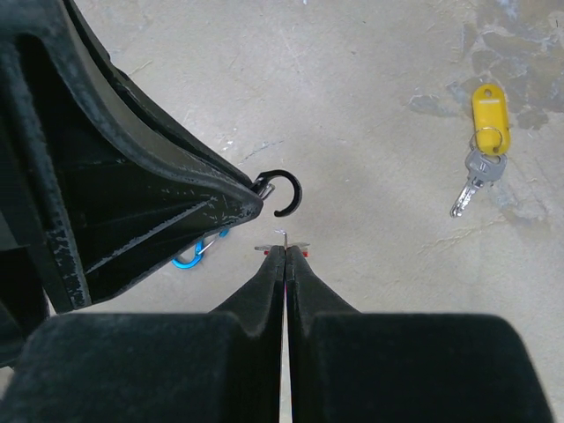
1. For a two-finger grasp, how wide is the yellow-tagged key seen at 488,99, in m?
0.022 m
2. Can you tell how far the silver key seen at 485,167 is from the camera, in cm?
23.4 cm
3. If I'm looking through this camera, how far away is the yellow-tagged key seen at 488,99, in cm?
23.1 cm
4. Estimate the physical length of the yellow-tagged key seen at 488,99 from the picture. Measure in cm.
4.8 cm
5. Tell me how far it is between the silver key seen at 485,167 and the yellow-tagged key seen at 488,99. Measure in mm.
46 mm
